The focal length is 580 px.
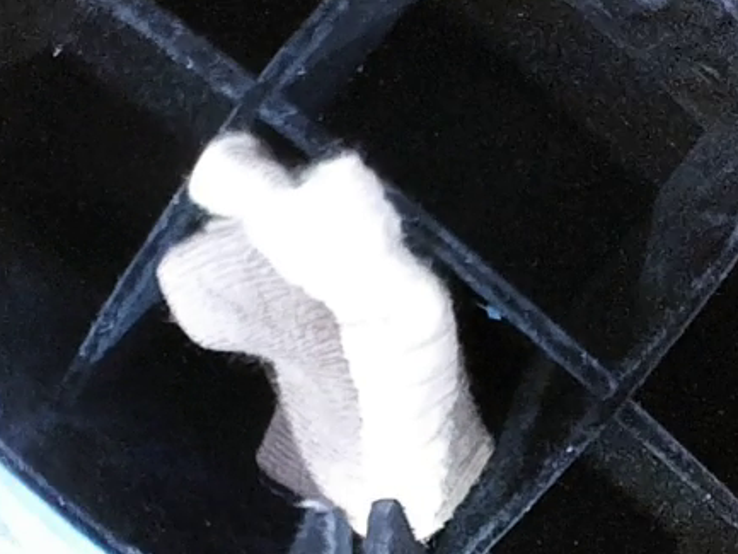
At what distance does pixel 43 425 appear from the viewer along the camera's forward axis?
4.09 inches

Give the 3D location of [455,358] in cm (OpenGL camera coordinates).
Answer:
(1.7, -1.6, -11.4)

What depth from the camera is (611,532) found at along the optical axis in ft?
0.528

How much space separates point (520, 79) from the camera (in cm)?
14.5

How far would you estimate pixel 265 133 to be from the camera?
4.01 inches

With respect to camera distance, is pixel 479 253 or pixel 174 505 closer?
pixel 174 505

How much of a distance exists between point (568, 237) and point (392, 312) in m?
0.071

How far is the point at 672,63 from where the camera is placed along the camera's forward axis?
127mm

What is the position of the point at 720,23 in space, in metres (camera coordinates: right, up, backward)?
(0.071, 0.053, -0.097)

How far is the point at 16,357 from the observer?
0.114m

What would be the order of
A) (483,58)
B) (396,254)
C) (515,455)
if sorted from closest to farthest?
1. (396,254)
2. (515,455)
3. (483,58)

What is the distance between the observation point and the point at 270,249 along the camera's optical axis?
9.4 centimetres

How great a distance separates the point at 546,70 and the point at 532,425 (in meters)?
0.090

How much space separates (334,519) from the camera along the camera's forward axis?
2.72 inches

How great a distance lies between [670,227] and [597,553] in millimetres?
106

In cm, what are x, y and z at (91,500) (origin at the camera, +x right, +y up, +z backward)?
(-5.3, -4.2, -9.7)

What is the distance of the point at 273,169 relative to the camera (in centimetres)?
9.3

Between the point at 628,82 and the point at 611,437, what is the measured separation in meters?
0.100

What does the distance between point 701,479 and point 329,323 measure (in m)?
0.084

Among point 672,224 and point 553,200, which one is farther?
point 553,200

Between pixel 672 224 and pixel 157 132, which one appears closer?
pixel 672 224

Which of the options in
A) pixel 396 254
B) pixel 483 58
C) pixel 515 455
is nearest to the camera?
pixel 396 254
